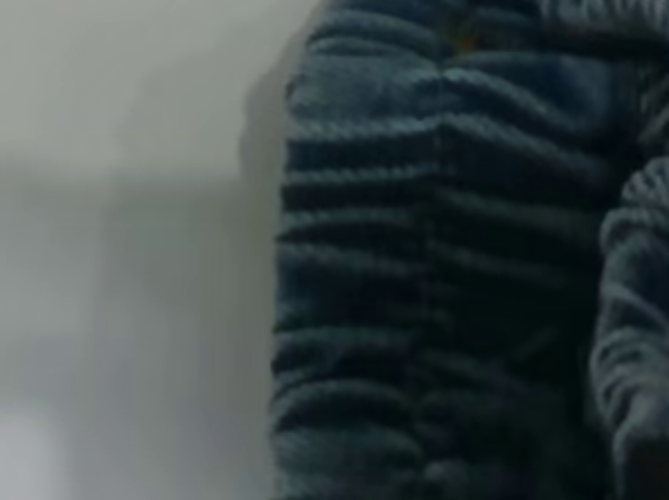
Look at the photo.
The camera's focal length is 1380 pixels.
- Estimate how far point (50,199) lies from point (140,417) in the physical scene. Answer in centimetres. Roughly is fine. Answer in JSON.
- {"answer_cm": 3}
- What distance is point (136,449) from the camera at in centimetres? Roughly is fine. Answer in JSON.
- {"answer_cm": 19}
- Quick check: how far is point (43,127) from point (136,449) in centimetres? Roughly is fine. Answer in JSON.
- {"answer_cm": 5}
